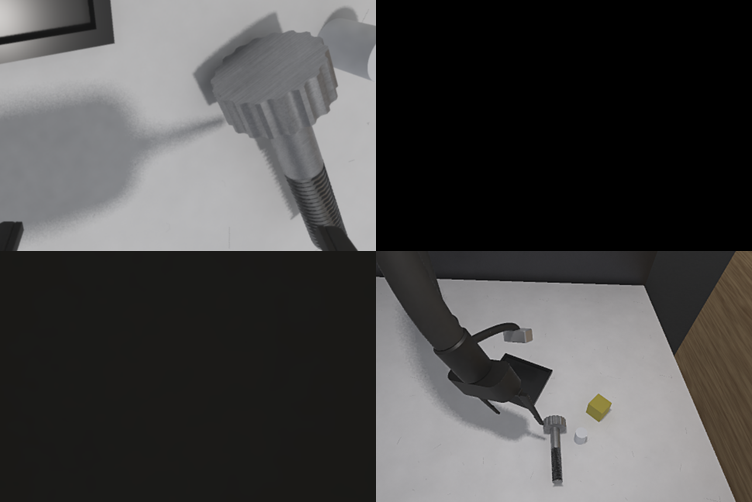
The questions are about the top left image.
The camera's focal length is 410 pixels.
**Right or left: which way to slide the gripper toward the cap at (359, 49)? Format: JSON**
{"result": "right"}

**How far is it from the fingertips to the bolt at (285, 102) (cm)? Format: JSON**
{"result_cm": 6.2}

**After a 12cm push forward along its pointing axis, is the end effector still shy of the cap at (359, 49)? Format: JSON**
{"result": false}

